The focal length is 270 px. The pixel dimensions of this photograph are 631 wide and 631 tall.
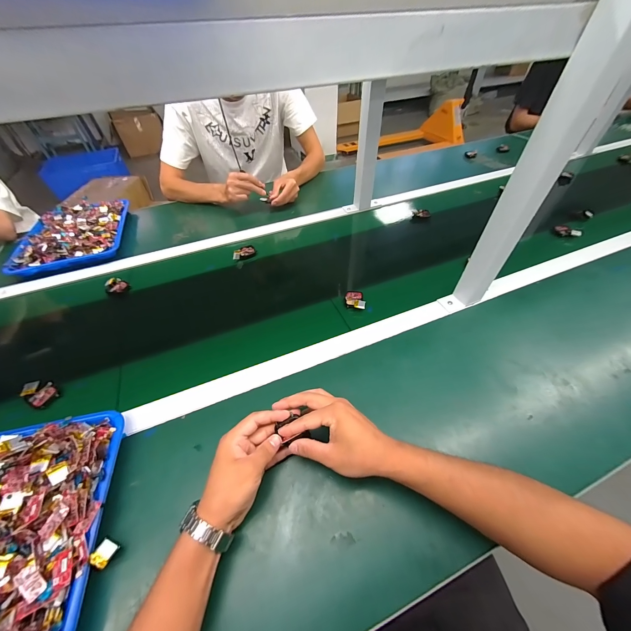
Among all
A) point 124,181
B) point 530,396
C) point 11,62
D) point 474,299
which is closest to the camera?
point 11,62

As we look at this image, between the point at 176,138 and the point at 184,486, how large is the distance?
3.009ft

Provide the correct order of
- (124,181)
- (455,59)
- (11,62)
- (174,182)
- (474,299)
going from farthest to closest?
(124,181)
(174,182)
(474,299)
(455,59)
(11,62)

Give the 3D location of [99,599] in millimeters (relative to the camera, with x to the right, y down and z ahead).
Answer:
(-223, 293, 273)

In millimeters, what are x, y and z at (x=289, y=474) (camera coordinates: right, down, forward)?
(-34, 211, 352)

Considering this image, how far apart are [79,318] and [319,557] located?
1238mm

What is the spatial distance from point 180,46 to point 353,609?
0.513m

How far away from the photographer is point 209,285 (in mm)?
796

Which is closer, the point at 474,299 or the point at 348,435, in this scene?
the point at 348,435

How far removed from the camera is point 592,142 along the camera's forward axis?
0.889m

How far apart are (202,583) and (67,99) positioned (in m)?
0.412

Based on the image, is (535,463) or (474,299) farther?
(474,299)

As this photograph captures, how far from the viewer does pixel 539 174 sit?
0.348 metres

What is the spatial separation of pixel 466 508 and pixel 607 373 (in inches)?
13.83

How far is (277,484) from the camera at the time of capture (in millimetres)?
344

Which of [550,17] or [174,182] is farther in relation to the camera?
[174,182]

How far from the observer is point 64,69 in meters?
0.167

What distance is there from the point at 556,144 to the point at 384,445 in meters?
0.414

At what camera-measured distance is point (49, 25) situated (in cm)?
15.5

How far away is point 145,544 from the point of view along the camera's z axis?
1.025ft

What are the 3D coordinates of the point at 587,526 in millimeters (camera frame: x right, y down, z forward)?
(250, 195, 245)

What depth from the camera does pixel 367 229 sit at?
0.835 metres

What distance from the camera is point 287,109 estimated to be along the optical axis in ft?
2.782
